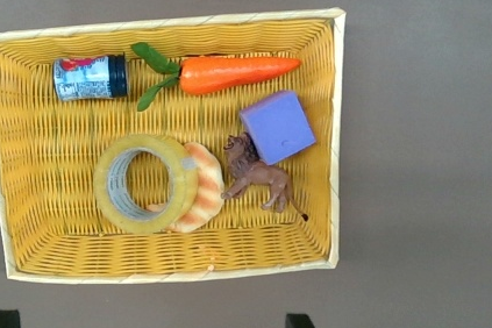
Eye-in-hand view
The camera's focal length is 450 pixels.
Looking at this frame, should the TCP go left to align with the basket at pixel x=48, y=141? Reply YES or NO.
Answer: YES
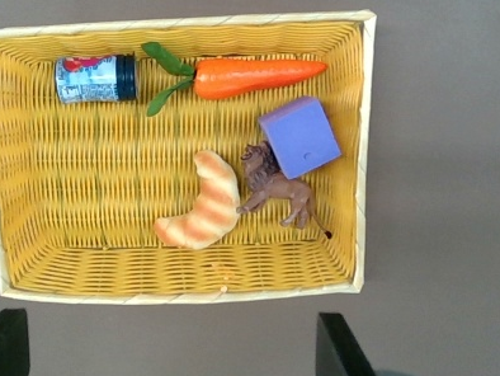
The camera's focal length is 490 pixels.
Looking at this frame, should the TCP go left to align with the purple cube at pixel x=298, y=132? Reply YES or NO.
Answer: NO
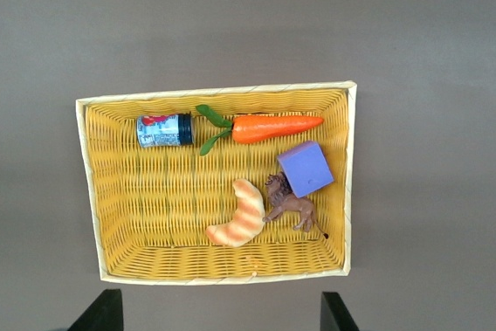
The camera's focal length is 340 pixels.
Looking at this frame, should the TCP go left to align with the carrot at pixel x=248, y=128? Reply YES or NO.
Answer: NO
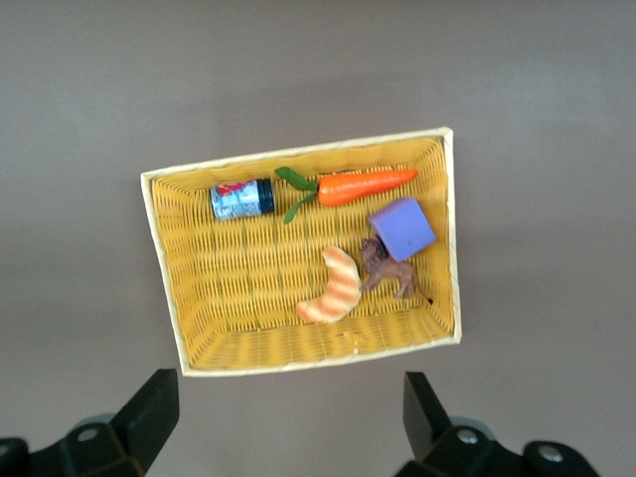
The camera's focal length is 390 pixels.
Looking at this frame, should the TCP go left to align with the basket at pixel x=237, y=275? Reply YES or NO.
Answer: YES
